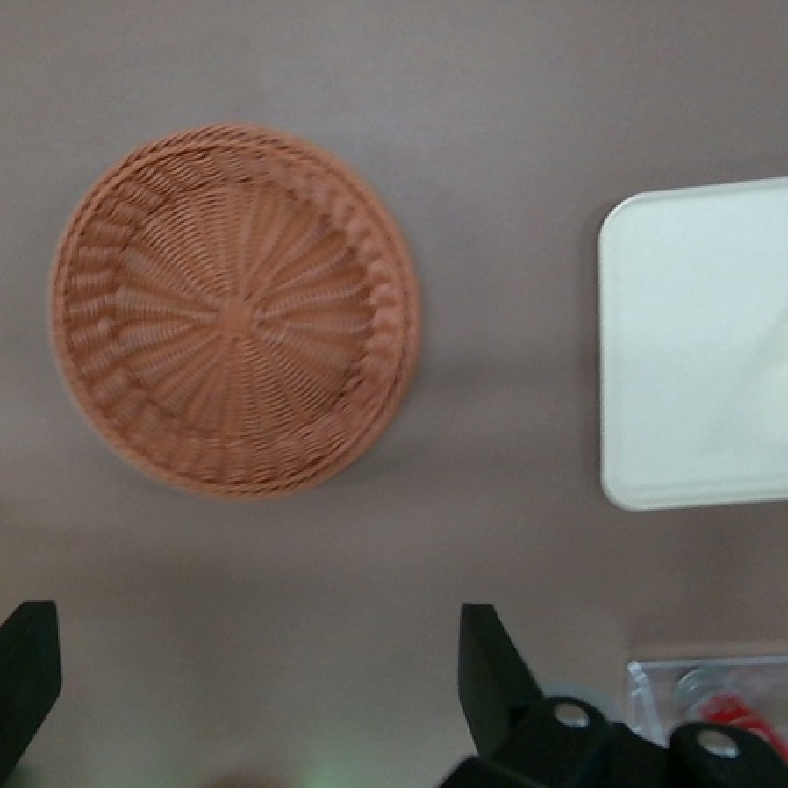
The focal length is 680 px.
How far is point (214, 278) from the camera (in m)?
0.568
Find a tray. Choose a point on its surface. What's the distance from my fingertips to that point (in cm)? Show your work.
Where the fingertips would meet: at (264, 613), depth ≈ 16.3 cm
Tray: at (706, 353), depth ≈ 56.2 cm
Forward = object depth − fingertip depth = 56.2 − 16.3 = 39.9 cm
Right of the fingertips ≈ 33.7 cm
Down from the fingertips ≈ -8.7 cm
Straight-line distance = √(forward² + right² + down²) = √(39.9² + 33.7² + (-8.7)²) = 52.9 cm
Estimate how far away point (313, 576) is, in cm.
64.0
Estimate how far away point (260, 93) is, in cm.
54.0
